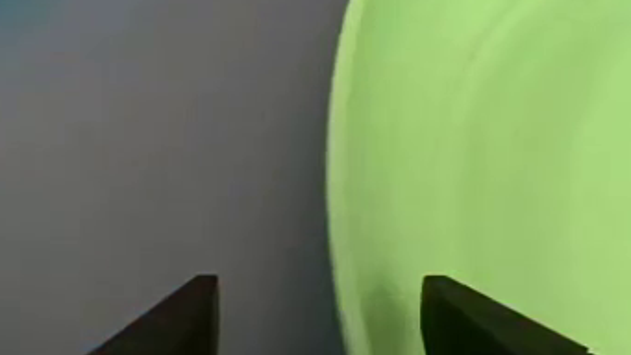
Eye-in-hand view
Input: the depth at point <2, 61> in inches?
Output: 5.1
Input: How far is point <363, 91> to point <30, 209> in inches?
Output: 3.0
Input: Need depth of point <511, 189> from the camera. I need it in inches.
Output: 5.7
